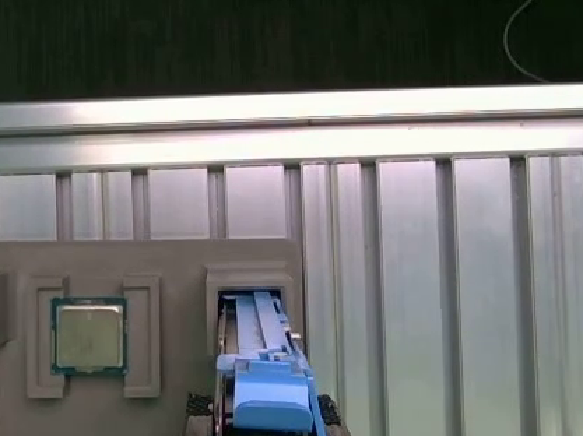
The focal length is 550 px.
The offset in depth of the surface at (58, 46) relative to the surface at (242, 238) is 29.0 inches.
The distance between the lens and the surface at (271, 320) is 8.0 inches.
From where the picture was taken, the surface at (443, 48) is about 44.3 inches away.
The estimated depth of the surface at (571, 37) from the camera is 45.8 inches.
The surface at (172, 292) is at a depth of 10.9 inches.
